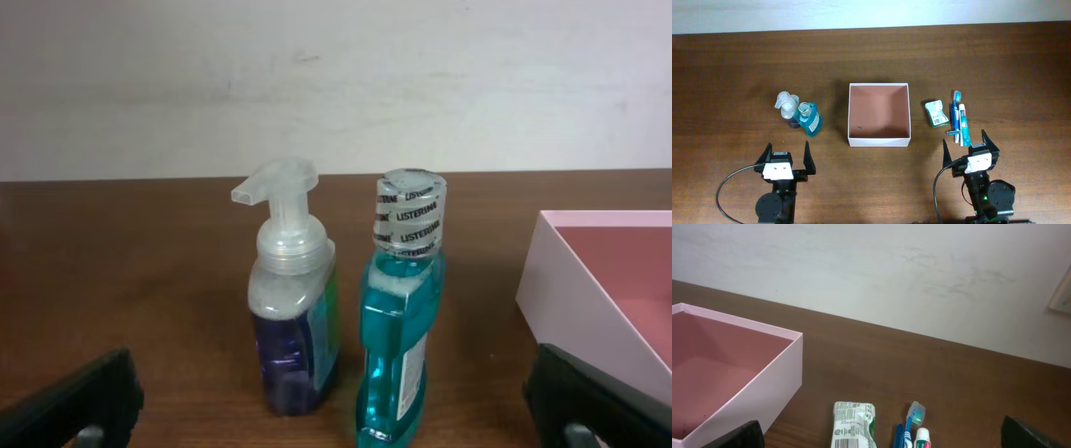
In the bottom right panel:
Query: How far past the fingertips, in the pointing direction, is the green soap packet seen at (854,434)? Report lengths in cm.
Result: About 12.4 cm along the axis.
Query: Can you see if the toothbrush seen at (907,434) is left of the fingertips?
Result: no
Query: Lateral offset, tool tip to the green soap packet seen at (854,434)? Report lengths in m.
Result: 0.022 m to the left, roughly.
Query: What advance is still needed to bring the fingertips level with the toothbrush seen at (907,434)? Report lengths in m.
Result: Looks like 0.157 m.
